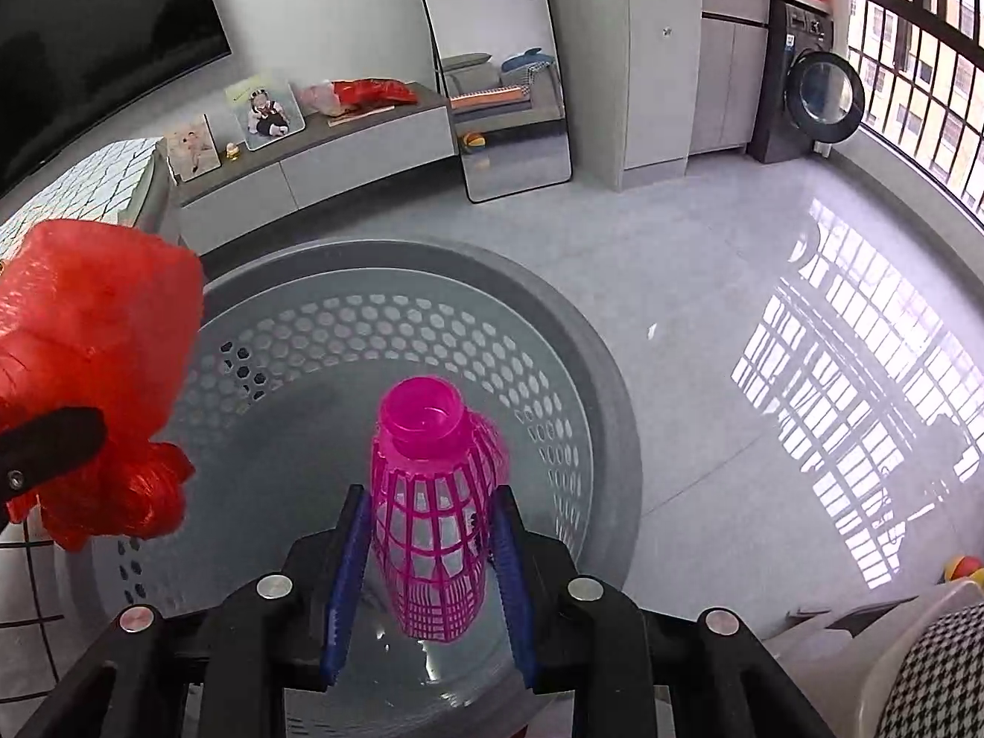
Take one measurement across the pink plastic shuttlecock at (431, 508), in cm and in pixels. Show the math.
Real span ≈ 2.7 cm
Edge pixels: (371, 498), (488, 519)
Apparent span = √((488 − 371)² + (519 − 498)²) = 119 px
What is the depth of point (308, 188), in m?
1.244
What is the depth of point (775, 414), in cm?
85.5
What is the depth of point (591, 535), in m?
0.130
